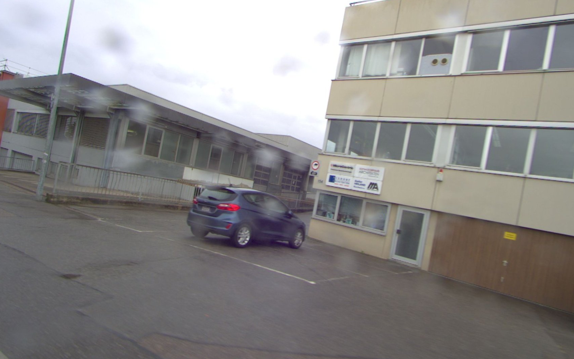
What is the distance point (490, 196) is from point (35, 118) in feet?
109

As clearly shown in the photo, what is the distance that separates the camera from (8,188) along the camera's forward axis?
45.4 feet

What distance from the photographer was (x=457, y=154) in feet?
42.1

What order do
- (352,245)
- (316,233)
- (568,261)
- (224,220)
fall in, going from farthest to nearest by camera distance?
(316,233) > (352,245) > (568,261) > (224,220)

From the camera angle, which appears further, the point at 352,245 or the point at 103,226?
the point at 352,245

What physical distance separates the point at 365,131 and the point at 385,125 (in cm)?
181

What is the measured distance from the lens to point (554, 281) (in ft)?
32.3

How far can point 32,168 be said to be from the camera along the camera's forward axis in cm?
2696

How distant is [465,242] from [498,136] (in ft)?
17.3

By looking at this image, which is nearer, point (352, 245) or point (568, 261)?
point (568, 261)

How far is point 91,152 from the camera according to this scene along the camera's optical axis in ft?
70.2

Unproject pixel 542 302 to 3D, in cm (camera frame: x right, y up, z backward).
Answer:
(765, -354, -993)

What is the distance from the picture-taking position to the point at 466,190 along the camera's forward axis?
11.4 meters

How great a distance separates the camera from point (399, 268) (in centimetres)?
1111

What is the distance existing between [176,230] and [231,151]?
18135 millimetres

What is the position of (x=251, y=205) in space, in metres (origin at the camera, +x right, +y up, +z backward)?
(-0.89, -0.64, -8.41)

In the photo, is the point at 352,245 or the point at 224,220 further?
the point at 352,245

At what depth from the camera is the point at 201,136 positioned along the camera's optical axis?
2415cm

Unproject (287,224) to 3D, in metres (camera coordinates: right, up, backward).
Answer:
(0.01, -1.25, -9.55)

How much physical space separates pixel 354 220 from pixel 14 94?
24.0 m

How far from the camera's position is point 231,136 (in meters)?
22.7

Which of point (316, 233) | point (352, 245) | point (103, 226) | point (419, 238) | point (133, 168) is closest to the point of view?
point (103, 226)

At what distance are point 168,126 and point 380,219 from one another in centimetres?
1546
